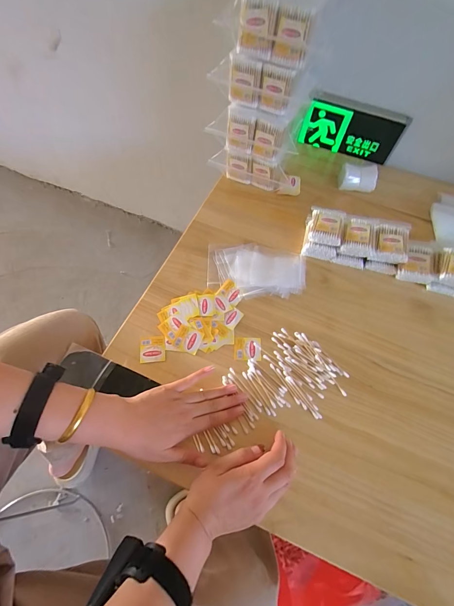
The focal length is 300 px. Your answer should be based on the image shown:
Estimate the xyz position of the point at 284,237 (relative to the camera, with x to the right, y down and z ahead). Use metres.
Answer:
(0.113, -0.129, 0.596)

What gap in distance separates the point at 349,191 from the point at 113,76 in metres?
0.79

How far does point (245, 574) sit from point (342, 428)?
21.7 cm

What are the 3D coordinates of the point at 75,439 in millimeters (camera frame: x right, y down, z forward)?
(-169, 152, 336)

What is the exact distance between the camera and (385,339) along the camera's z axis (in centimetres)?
50.3

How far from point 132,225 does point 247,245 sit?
2.618 feet

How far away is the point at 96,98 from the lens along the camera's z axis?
100.0cm

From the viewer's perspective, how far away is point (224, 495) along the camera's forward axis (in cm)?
34.9

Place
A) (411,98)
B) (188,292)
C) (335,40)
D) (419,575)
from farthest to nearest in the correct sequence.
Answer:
(411,98) > (335,40) > (188,292) > (419,575)

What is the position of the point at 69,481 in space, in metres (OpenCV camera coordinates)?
(-0.403, 0.455, 0.770)

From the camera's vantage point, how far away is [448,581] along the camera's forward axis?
0.35 meters

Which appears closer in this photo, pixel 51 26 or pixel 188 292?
pixel 188 292

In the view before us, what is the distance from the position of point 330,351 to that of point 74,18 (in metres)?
0.95

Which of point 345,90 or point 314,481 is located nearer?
point 314,481

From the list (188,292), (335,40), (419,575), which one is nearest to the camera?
(419,575)

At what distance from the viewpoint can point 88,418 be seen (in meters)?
0.35

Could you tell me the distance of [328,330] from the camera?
0.51m

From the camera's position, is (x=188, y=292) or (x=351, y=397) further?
(x=188, y=292)

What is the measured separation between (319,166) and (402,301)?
392mm

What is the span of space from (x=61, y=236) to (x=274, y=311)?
102.8 cm

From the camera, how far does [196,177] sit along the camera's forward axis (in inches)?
49.16

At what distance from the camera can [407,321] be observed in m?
0.52

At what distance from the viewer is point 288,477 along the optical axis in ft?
1.21
